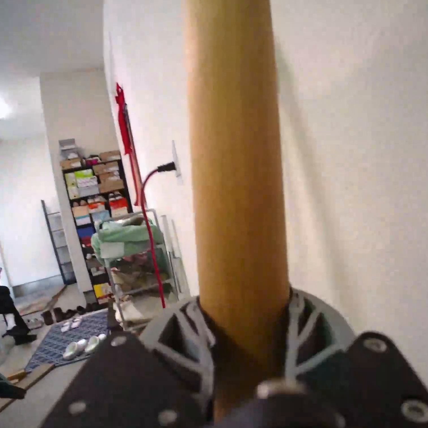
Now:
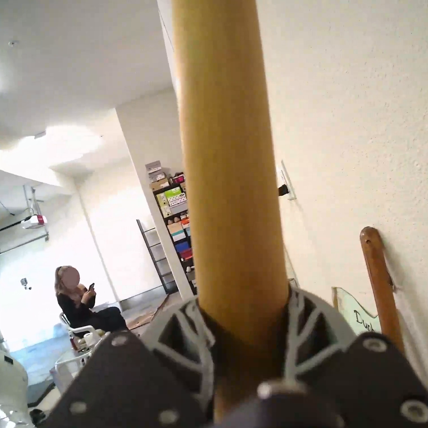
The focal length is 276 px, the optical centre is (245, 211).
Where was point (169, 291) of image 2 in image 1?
[67, 282]
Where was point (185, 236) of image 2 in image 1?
[89, 221]
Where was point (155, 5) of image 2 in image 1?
out of view
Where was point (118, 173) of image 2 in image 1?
[29, 146]
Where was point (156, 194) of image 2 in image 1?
[65, 173]
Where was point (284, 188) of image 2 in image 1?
[172, 165]
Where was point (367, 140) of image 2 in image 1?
hidden
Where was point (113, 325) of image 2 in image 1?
[1, 305]
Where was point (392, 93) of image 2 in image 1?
hidden
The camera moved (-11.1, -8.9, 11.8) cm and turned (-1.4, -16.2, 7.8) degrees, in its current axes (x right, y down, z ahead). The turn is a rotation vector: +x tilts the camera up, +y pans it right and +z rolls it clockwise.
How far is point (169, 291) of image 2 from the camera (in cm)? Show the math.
Match in image 1: (67, 282)
Lens distortion: too large to triangulate
Depth ≈ 560.3 cm
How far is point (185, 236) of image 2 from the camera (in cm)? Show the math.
Match in image 1: (89, 221)
Lens distortion: too large to triangulate
Depth ≈ 361.9 cm
